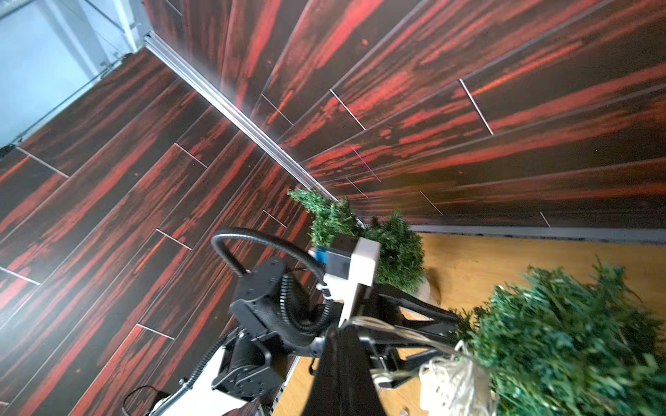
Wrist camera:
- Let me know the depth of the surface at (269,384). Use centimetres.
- Around 28.7cm.
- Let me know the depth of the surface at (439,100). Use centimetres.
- Around 39.3cm.
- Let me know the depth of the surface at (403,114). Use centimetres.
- Around 45.4cm.
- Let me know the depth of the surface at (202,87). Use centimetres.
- Around 78.5cm.
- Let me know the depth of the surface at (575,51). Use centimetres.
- Around 26.4cm.
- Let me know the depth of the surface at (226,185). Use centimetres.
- Around 83.1cm.
